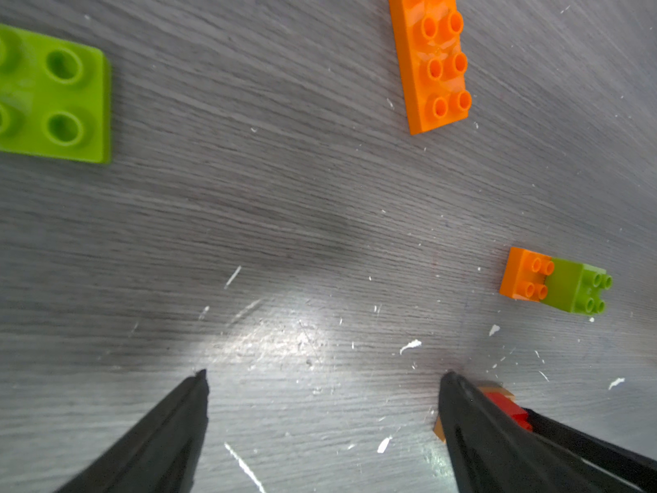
**Question:** I'd like to know which is nearer the camera: the surface at 635,134 or the surface at 29,77.
**Answer:** The surface at 29,77.

**Question:** Estimate the camera's range to the surface at 492,134. Round it.
**Answer:** Approximately 17 centimetres.

**Question:** I need the actual distance from the surface at 635,134 to the surface at 506,474, not the on-screen one. Round it.
**Answer:** Approximately 32 centimetres.

**Question:** Which has the lower depth value, the surface at 506,474 or the surface at 397,381?
**Answer:** The surface at 506,474.

**Question:** What's the camera's distance to the surface at 67,347? Round it.
**Answer:** Approximately 9 centimetres.

**Question:** In this image, is the surface at 116,405 over 8 centimetres away from the camera?
**Answer:** Yep.

**Question:** For the log: distance between the surface at 67,347 and the surface at 492,134? Round it.
**Answer:** Approximately 23 centimetres.

**Question:** I want to know how far the surface at 397,381 is from the surface at 116,405. Round it.
**Answer:** Approximately 14 centimetres.

